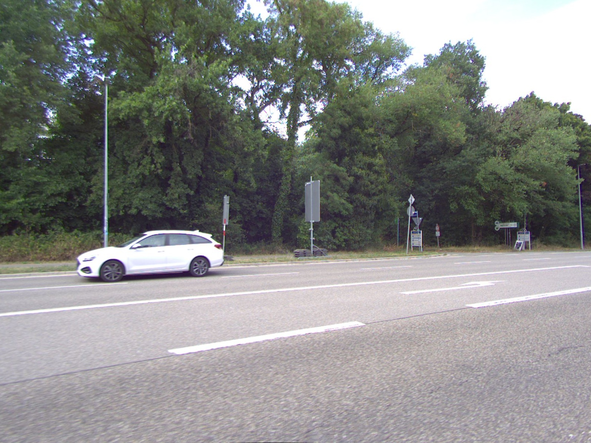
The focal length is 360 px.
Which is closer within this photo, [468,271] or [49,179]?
[468,271]

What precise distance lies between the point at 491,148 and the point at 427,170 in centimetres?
696

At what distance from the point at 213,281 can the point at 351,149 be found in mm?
19311

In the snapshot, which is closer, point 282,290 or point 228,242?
point 282,290

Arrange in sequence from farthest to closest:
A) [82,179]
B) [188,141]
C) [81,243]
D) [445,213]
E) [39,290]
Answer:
[445,213] > [188,141] > [82,179] > [81,243] > [39,290]

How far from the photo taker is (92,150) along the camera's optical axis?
66.3ft

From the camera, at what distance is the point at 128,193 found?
19256 mm

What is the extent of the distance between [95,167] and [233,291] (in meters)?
16.8

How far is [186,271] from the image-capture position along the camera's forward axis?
1274cm

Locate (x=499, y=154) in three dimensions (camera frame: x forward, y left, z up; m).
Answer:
(38.32, -20.73, 6.59)

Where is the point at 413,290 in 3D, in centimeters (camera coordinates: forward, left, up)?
(910, -287, -163)

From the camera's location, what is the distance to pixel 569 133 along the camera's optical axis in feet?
115

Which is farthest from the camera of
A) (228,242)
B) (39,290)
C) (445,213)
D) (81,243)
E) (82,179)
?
(445,213)

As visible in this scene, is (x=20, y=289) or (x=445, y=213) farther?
(x=445, y=213)

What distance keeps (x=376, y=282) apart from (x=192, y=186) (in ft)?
47.1

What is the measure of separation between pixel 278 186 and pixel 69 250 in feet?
45.9

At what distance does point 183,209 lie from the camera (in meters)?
19.5

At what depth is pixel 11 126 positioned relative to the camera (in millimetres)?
16204

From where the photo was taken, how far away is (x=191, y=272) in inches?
490

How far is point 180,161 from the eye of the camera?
19.8m

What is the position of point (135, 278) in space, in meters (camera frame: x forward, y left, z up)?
(10.79, 4.87, -1.65)

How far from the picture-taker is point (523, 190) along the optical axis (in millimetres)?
33575

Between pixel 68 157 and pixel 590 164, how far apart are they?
49.6 m
